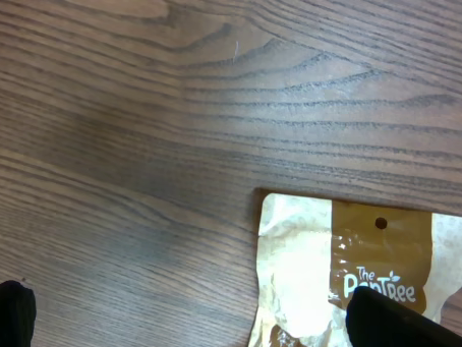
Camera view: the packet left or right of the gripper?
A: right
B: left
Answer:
A
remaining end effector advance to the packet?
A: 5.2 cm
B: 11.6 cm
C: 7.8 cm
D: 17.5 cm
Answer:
B
